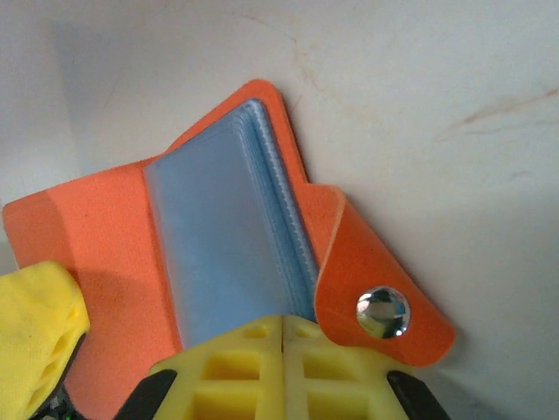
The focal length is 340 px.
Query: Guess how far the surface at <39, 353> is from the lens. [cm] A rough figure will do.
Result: About 12 cm.
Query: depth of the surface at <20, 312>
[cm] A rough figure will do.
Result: Approximately 12 cm.
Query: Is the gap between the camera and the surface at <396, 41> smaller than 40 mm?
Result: Nope
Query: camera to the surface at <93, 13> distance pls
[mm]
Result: Somewhere near 161 mm.
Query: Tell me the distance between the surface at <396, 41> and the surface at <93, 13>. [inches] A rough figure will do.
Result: Around 6 in, point to point.
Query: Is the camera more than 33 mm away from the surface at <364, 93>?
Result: Yep
